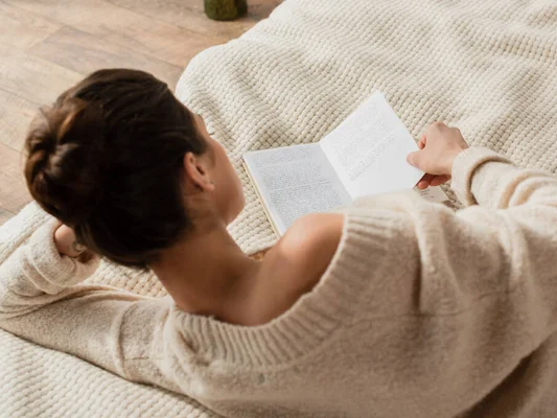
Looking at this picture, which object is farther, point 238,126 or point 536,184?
point 238,126

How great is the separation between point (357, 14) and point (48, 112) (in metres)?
0.90

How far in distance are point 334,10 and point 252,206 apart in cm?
56

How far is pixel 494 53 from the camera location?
1295 millimetres

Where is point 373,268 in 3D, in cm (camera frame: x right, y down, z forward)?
(10, 6, 64)

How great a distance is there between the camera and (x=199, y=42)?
1.90 m

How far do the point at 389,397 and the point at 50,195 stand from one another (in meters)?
0.43

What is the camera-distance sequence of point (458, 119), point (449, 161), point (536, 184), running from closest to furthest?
1. point (536, 184)
2. point (449, 161)
3. point (458, 119)

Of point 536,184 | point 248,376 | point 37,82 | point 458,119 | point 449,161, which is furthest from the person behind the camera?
point 37,82

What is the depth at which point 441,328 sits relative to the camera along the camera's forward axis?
25.9 inches

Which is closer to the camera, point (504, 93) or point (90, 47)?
point (504, 93)

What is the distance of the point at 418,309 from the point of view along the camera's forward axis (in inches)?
26.3

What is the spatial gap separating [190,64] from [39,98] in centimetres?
61

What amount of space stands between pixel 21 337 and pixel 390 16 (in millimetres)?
985

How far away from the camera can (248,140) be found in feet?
3.86

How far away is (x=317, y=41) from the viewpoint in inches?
53.2

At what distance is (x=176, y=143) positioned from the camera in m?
0.69

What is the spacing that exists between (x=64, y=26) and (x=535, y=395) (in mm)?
1725

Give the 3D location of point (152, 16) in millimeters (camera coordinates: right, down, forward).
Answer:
(-400, -610, 1991)

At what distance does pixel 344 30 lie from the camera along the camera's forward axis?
54.0 inches

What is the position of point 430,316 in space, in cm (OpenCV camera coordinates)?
(16, 11, 66)

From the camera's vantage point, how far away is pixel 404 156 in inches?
43.7
